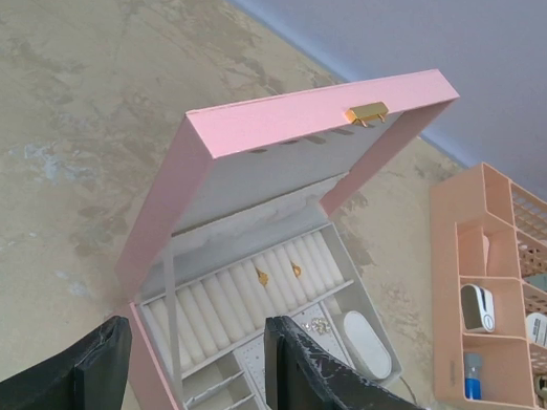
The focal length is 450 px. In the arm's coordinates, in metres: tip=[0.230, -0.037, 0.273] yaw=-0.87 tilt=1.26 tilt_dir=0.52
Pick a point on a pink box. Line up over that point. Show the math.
Pink box: at (234, 252)
Spot straight below the gripper: (61, 388)
Offset right in the picture ≈ 0.115 m
Offset up in the picture ≈ 0.111 m
Picture right, in the arm's axes = (cos(yaw), sin(yaw)) = (cos(-0.87), sin(-0.87)) = (0.645, -0.764)
Picture up, in the arm's axes = (-sin(yaw), cos(yaw)) = (0.764, 0.645)
Move = offset right × picture right + offset up × picture up = 0.115 × (0.645, -0.764) + 0.111 × (0.764, 0.645) = (0.159, -0.016) m
Target = tip + move = (0.230, -0.037) + (0.159, -0.016) = (0.389, -0.053) m
Length of the move = √(0.159² + (-0.016)²) = 0.160 m
Lined up already (within 0.02 m)? 0.160 ≥ 0.02, so no
